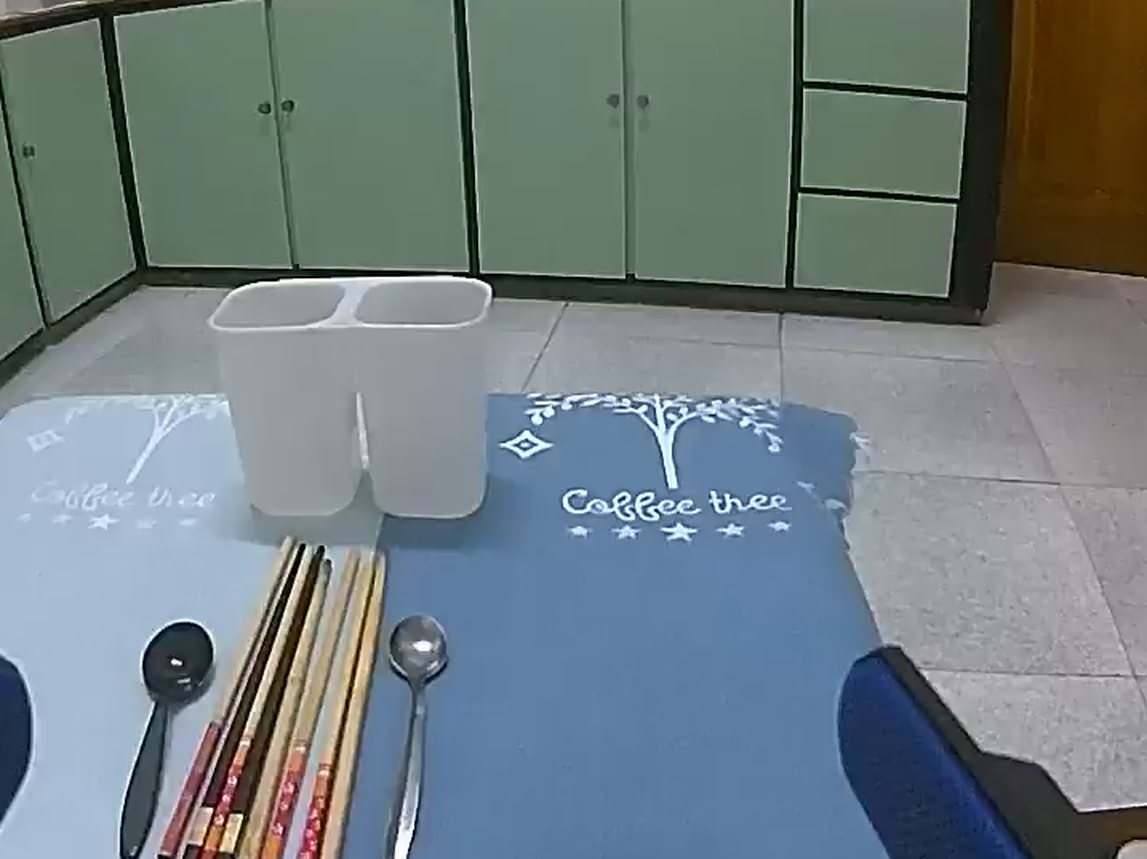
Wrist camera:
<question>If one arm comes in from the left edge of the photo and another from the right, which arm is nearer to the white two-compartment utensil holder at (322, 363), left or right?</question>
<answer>left</answer>
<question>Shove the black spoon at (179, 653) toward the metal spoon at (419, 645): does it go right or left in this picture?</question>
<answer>right</answer>
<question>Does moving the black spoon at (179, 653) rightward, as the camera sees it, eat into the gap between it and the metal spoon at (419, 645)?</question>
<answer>yes</answer>
